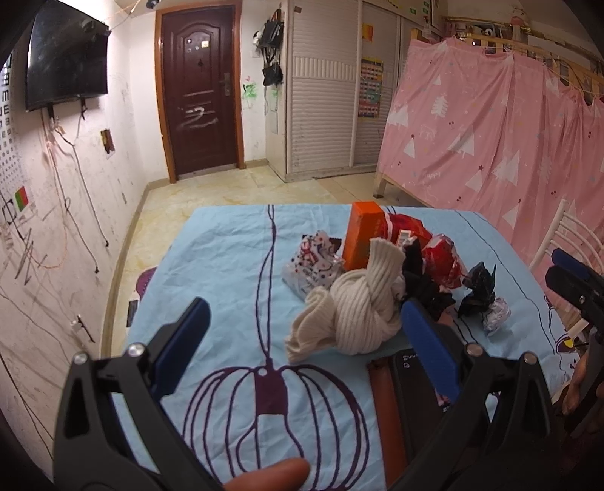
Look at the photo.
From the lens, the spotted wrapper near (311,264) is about 22.9 cm away.
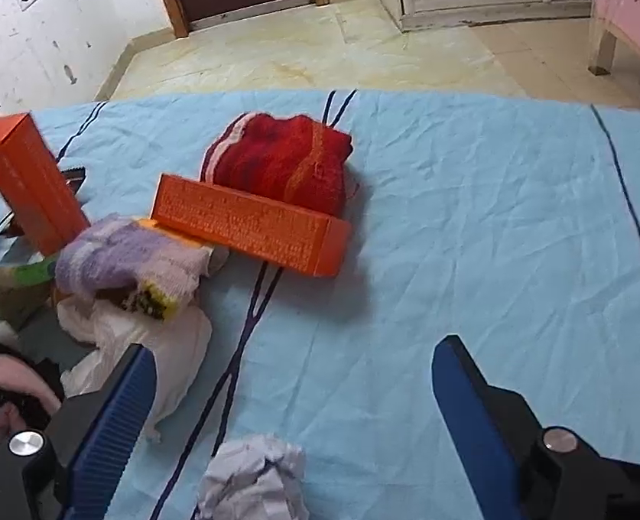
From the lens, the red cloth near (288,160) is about 21.5 cm away.
